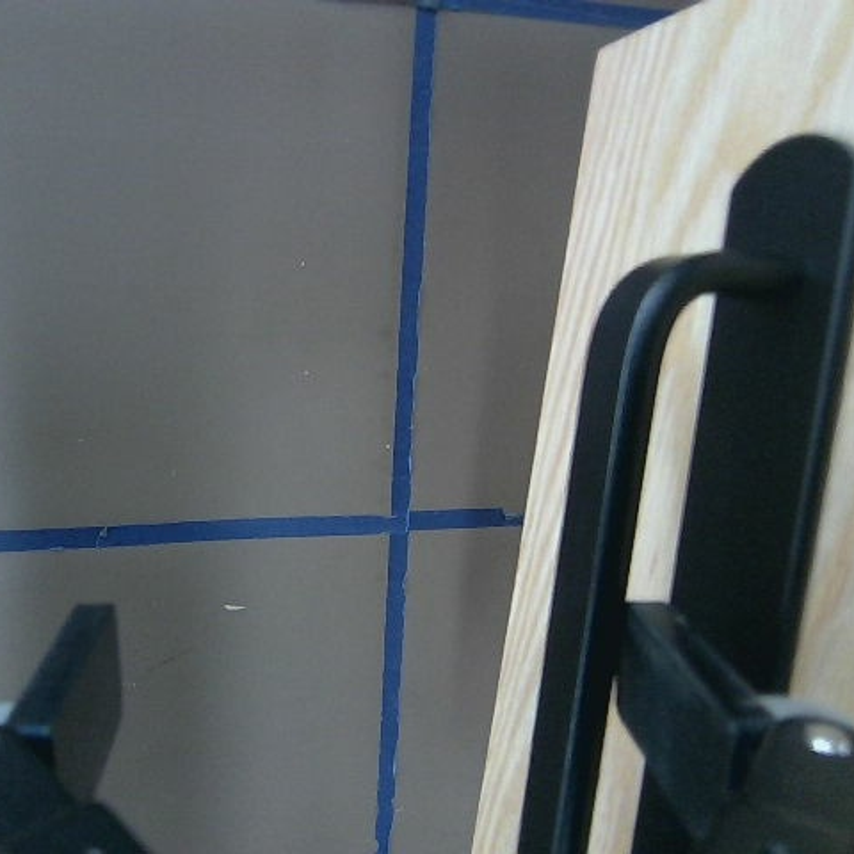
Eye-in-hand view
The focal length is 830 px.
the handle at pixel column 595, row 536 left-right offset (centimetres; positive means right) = +3.6
